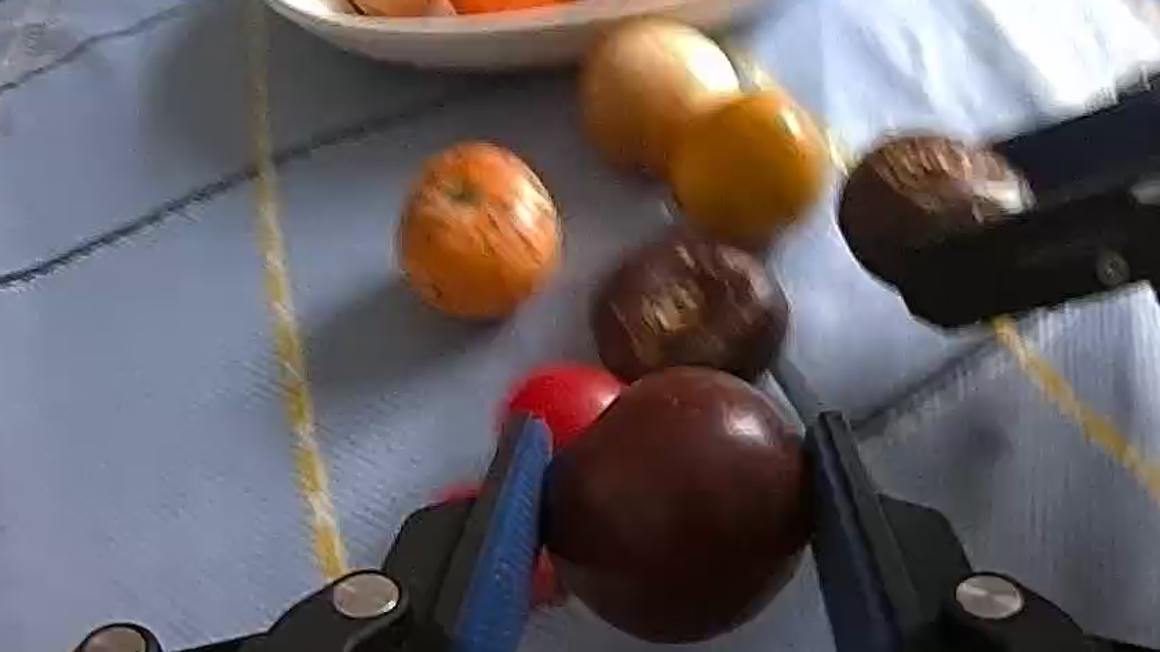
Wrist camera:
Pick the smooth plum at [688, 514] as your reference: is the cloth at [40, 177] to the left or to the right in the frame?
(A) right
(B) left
(B) left
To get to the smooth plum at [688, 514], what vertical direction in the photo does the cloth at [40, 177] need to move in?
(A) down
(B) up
(A) down
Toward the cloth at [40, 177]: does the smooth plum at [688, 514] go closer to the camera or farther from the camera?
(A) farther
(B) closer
(A) farther
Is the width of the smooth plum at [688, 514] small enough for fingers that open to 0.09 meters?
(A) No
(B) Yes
(B) Yes
